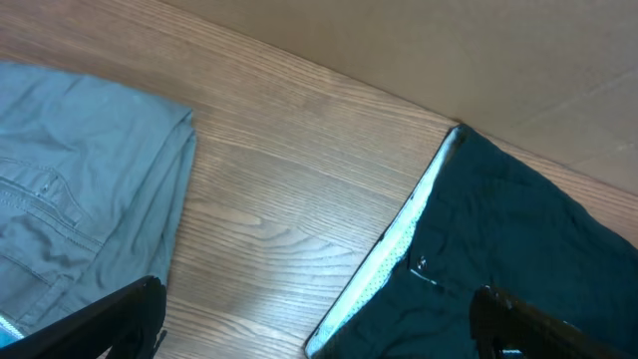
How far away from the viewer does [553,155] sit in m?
0.538

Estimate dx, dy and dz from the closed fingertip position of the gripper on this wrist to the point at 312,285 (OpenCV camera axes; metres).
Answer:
(-0.009, 0.104, 0.329)

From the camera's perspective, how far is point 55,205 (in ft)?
1.066

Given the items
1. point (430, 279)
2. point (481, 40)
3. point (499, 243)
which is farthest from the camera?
point (499, 243)

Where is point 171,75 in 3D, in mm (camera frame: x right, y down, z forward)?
(-208, -148, 452)

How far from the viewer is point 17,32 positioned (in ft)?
1.383

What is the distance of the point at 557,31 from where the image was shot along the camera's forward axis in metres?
0.337

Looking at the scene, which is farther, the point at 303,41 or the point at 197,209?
the point at 303,41

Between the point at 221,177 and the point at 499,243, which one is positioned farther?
the point at 499,243

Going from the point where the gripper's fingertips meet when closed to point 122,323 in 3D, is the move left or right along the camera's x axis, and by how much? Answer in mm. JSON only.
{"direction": "left", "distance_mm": 46}

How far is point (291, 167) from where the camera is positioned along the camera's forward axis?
457 mm

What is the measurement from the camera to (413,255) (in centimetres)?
44.8

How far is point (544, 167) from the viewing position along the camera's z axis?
1.805 ft

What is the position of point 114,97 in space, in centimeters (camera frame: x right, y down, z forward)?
(-22.5, -9.1, 35.1)

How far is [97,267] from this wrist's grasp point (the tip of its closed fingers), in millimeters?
319

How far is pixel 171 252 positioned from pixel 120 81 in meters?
0.243

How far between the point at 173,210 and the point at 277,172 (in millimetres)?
143

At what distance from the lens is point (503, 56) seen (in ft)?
1.265

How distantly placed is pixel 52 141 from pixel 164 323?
23.6 cm

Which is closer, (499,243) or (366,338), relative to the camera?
(366,338)

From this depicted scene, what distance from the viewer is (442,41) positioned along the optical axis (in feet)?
1.287

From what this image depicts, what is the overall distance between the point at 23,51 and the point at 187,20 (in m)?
0.210

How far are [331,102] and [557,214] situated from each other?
405mm

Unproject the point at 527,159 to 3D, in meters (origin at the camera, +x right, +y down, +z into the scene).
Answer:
(0.353, -0.037, 0.546)

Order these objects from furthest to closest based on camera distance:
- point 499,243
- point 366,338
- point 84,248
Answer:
point 499,243
point 366,338
point 84,248

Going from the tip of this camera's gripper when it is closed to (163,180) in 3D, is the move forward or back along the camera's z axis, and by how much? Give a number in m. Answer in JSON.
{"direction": "forward", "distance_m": 0.253}

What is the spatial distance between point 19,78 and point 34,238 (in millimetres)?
167
